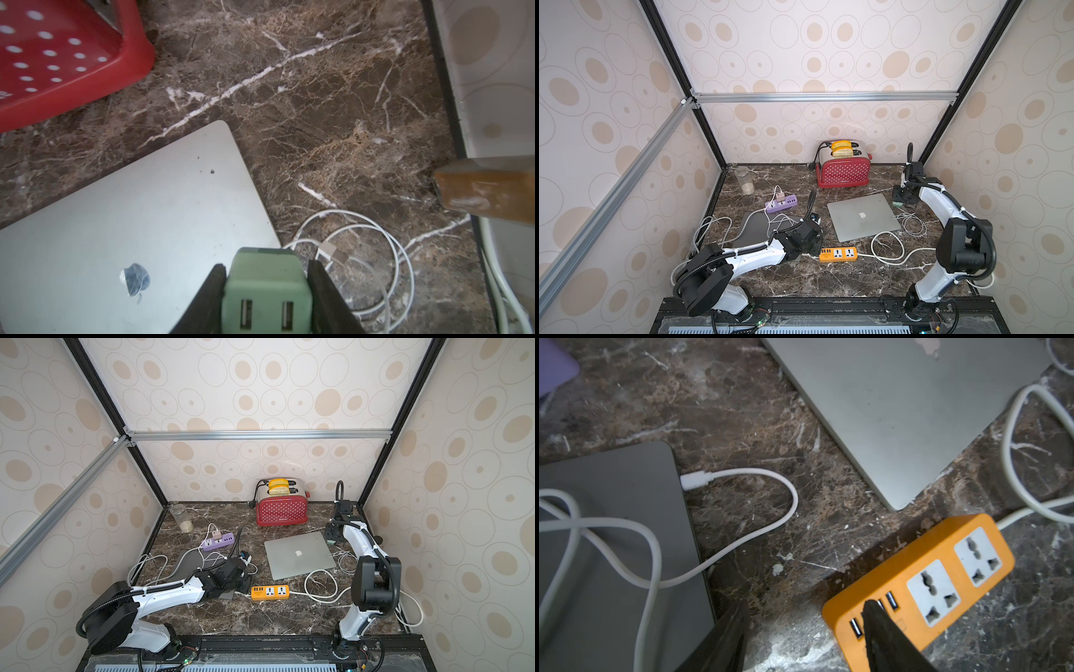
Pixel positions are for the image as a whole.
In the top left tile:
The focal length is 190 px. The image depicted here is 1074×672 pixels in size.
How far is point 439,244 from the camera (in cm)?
20.7

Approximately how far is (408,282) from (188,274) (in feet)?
0.79

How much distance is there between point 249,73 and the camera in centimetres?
21.3

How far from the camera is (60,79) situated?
169mm

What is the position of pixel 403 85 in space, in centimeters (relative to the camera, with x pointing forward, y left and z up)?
(21.0, -15.4, 8.4)

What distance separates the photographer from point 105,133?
213mm

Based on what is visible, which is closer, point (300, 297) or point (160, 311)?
point (300, 297)

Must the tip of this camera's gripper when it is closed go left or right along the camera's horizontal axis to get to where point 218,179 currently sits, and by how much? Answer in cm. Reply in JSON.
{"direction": "left", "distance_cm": 5.2}

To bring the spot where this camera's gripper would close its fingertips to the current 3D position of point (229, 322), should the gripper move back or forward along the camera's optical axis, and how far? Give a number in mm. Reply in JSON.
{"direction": "back", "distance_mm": 18}

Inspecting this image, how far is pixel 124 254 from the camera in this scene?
197 mm

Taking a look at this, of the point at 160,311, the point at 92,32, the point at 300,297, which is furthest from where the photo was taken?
the point at 160,311

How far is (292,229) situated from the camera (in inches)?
8.26

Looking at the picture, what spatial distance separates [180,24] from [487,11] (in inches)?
13.74

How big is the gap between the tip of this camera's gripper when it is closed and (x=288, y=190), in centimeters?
12.0

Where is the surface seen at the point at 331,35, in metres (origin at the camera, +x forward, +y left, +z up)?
(0.212, -0.074, 0.138)

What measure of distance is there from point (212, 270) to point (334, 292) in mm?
53

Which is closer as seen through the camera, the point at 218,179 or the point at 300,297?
the point at 300,297

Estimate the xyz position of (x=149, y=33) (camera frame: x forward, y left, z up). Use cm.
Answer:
(21.5, 13.4, 14.2)

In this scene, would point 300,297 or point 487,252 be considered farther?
point 487,252

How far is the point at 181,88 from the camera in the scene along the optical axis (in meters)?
0.21

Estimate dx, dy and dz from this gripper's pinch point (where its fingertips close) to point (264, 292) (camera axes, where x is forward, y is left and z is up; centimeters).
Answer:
(-1.3, 0.2, -0.1)

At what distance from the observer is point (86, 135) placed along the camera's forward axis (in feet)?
0.70

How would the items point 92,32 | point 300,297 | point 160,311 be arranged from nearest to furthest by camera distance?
point 300,297
point 92,32
point 160,311

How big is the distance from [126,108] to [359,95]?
0.869ft

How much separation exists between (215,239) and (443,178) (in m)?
0.24

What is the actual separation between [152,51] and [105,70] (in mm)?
47

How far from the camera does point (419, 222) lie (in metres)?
0.21
